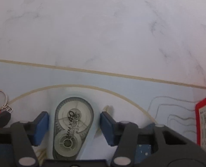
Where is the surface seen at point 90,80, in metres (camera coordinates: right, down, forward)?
(-0.015, -0.003, 0.193)

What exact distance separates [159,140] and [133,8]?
0.243m

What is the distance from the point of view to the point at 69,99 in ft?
0.430

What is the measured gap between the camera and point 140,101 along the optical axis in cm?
18.9

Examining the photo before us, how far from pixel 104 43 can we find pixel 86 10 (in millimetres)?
75

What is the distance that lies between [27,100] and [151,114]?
0.146 meters

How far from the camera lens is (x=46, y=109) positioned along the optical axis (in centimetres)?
17.0

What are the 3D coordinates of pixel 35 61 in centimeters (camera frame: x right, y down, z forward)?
(-8.8, -2.8, 19.5)

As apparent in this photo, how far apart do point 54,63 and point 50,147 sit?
0.369 feet

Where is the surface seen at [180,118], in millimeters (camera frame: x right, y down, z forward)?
(100, 45, 185)

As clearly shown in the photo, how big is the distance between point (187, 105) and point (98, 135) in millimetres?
125

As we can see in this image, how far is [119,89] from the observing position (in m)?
0.192

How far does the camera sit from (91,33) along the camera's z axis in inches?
8.80

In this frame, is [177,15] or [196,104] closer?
[196,104]

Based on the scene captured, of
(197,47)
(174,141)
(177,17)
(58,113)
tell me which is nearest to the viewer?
(174,141)

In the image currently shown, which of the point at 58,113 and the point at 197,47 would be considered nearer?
the point at 58,113

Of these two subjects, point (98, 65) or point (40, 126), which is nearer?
point (40, 126)

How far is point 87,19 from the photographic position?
0.772 feet

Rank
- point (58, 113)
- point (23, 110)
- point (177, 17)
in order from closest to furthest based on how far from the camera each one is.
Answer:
point (58, 113)
point (23, 110)
point (177, 17)

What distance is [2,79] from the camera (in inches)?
7.05

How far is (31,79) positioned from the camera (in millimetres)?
184

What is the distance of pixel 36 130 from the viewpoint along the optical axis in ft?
0.307

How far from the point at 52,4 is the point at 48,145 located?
230 millimetres
